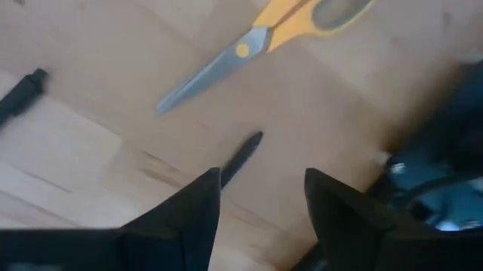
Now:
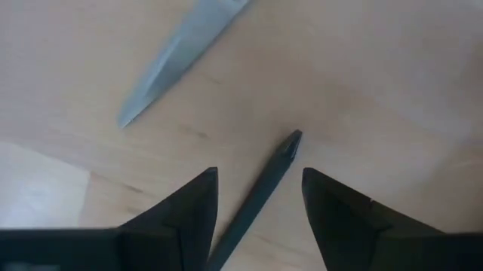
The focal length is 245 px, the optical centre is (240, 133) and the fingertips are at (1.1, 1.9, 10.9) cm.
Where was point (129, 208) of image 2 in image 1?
[144, 169]
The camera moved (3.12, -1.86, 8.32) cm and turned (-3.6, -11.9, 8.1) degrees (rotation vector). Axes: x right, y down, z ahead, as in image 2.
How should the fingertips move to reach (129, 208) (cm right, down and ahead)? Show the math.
Same point in image 1: (144, 169)
Lens distortion: small
Corrected for the turn = (144, 169) rotated by (3.6, 11.9, -8.1) degrees = (204, 161)
Shift in x = 204 − 129 = 75 px
Pixels from centre = 204 − 240 = -36 px
Depth = (focal length × move right − pixels from centre × move ahead) ÷ shift = (245 × 3.12 − (-36) × 8.32) ÷ 75 = (764.4 − (-299.52)) ÷ 75 = 1063.92 ÷ 75 = 14.2 cm
Right of the camera = (x − centre x) × depth ÷ focal length = (129 − 240) × 14.2 ÷ 245 = -6.4 cm
Down from the camera = (y − centre y) × depth ÷ focal length = (208 − 133) × 14.2 ÷ 245 = 4.3 cm
Offset = (right, down, depth) − fingertips = (-6.4, 4.3, 14.2) − (1.1, 1.9, 10.9) = (-7.5, 2.4, 3.3) cm
Between the fingers? no
